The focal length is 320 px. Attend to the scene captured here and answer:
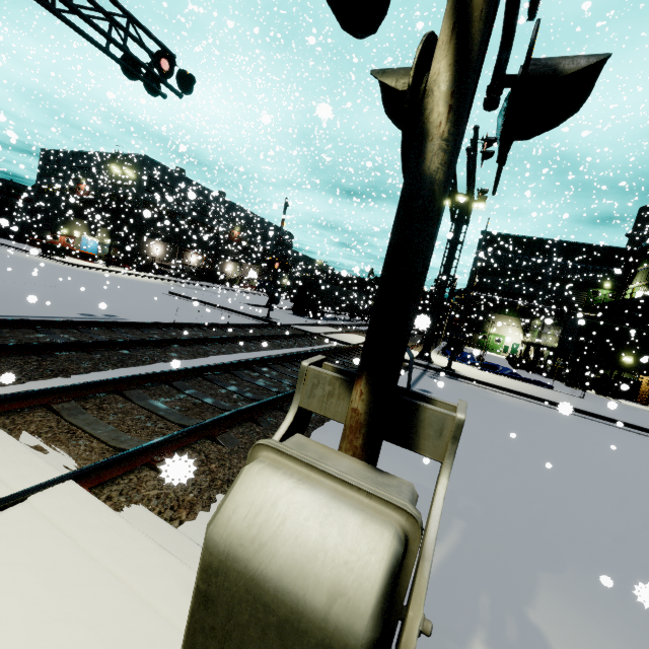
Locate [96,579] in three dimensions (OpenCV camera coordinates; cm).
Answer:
(-159, 178, 227)

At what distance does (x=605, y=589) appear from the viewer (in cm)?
373

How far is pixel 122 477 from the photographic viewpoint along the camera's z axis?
3.59 meters

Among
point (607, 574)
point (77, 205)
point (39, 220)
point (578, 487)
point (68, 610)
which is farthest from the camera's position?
point (77, 205)

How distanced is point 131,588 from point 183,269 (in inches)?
1928

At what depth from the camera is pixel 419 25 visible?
18.4 ft

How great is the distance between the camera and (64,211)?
4994cm

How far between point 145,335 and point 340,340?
1047 centimetres

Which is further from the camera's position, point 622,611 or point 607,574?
point 607,574

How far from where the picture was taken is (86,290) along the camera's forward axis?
16875 mm

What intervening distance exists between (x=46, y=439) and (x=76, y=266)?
31.8 meters

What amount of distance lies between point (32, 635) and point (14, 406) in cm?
350

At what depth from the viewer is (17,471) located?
304cm

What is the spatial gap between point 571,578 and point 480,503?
1.30m

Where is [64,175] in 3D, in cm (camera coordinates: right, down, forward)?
(-4043, -2309, 5044)

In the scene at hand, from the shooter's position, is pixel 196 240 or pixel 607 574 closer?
pixel 607 574

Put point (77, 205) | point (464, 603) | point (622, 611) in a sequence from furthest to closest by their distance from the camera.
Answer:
1. point (77, 205)
2. point (622, 611)
3. point (464, 603)

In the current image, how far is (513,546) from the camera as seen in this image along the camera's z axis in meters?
4.11

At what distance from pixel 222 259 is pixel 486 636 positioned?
63.0 m

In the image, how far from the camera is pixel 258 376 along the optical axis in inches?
336

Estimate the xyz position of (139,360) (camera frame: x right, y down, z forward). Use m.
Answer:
(-4.43, 0.86, 7.77)

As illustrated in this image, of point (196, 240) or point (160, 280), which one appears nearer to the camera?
point (160, 280)

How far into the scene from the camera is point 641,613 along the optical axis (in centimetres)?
349
